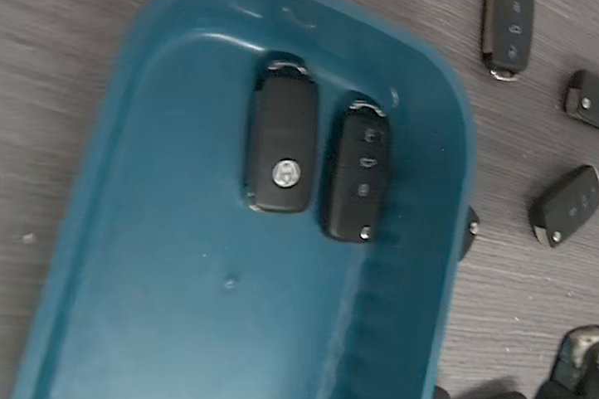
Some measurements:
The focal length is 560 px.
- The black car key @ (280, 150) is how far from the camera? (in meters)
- 0.265 meters.
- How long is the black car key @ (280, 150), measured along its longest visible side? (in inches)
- 2.7 inches.
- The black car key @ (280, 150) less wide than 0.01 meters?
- No.
